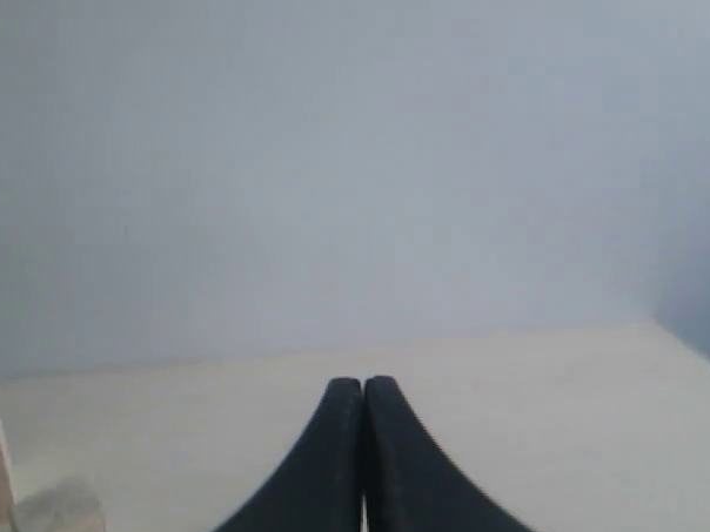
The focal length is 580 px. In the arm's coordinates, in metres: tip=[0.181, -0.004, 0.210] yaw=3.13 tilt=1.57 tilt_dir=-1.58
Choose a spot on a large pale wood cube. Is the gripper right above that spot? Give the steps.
Large pale wood cube: at (58, 523)
Spot straight below the gripper: below the picture
Offset right in the picture ≈ -0.204 m
Offset up in the picture ≈ 0.201 m
Picture right, in the arm's axes = (cos(yaw), sin(yaw)) = (cos(3.13), sin(3.13)) = (-1.000, 0.012)
Picture up, in the arm's axes = (-sin(yaw), cos(yaw)) = (-0.012, -1.000)
Move = offset right × picture right + offset up × picture up = -0.204 × (-1.000, 0.012) + 0.201 × (-0.012, -1.000) = (0.202, -0.203) m
New position = tip + move = (0.181, -0.004) + (0.202, -0.203) = (0.383, -0.207) m
Length of the move = √(0.202² + (-0.203)²) = 0.286 m
Lined up (within 0.02 m)? 0.286 ≥ 0.02, so no
